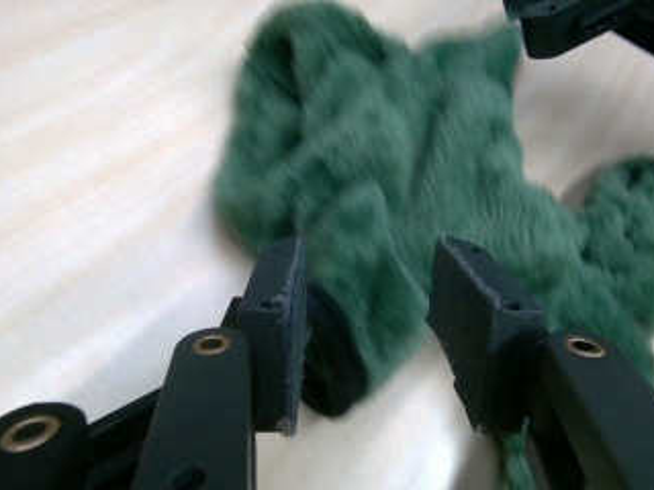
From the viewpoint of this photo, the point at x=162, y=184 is 0.196 m away.
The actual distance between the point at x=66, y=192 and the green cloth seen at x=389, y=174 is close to 0.133 m.
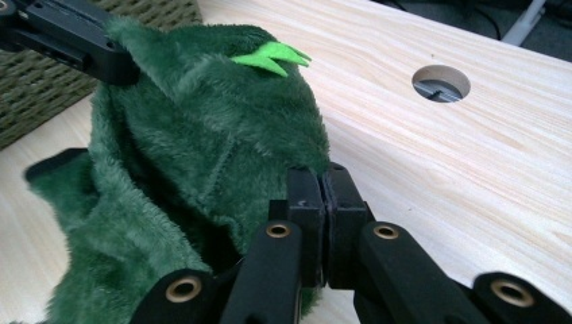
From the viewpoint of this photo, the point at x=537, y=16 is 1.252 m away.
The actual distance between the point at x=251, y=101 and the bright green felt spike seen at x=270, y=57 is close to 0.018 m.
